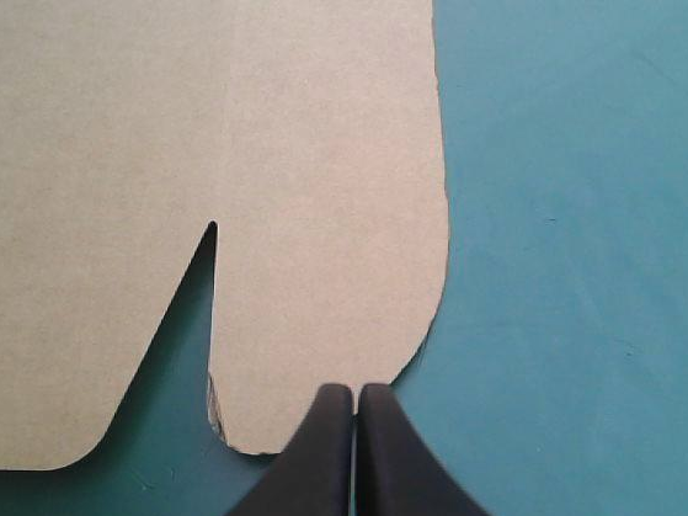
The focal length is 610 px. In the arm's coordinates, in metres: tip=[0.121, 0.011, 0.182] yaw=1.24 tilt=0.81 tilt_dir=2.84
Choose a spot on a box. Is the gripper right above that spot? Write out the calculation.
Box: pixel (176, 134)
Where the gripper would land: (355, 485)
Offset right in the image ≈ -0.085 m
Offset up in the image ≈ 0.152 m
Image right, in the arm's axes = (cos(yaw), sin(yaw)) = (cos(1.24), sin(1.24)) = (0.325, 0.946)
Image up, in the arm's axes = (-sin(yaw), cos(yaw)) = (-0.946, 0.325)
Move = offset right × image right + offset up × image up = -0.085 × (0.325, 0.946) + 0.152 × (-0.946, 0.325) = (-0.171, -0.031) m
Goal = tip + move = (0.121, 0.011) + (-0.171, -0.031) = (-0.050, -0.020) m
Length of the move = √((-0.171)² + (-0.031)²) = 0.174 m
Lined up (within 0.02 m)? 0.174 ≥ 0.02, so no
